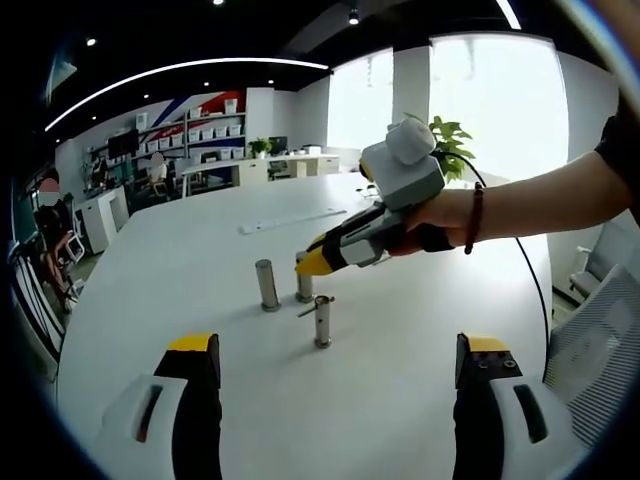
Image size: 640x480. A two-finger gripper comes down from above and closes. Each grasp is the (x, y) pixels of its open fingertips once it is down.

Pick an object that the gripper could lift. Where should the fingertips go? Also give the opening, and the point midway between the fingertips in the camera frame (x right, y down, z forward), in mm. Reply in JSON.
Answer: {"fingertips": [[304, 323], [341, 323]], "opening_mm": 35, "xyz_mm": [-10, 76, 195]}

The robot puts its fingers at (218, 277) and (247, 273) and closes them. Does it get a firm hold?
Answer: No

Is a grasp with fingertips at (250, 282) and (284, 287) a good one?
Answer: Yes

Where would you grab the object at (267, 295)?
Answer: [[250, 287], [283, 282]]

